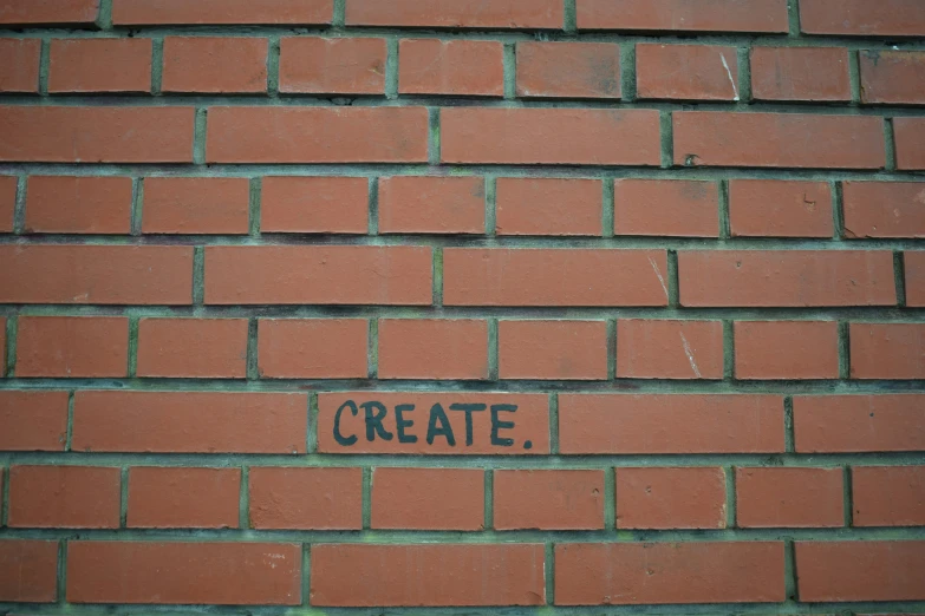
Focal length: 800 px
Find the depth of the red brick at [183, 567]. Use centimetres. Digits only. 85.9
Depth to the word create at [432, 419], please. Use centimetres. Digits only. 87.1
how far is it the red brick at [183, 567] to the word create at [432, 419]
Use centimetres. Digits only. 30.9
